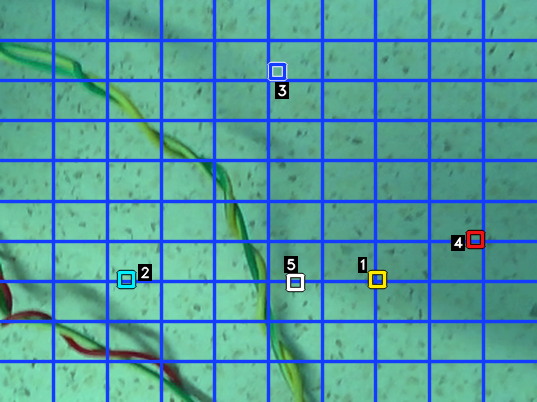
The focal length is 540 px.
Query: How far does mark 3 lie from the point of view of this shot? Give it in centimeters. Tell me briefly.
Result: I'd estimate 21.0cm.
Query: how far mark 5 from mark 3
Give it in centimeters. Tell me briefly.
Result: About 8.1cm apart.
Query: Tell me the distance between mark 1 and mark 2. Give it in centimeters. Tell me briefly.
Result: Close to 9.3cm.
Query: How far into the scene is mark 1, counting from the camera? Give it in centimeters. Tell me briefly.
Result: About 18.7cm.
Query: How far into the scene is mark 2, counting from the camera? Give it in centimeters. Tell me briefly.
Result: The camera is 20.3cm from mark 2.
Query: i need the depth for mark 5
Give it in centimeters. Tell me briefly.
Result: Maybe 19.2cm.
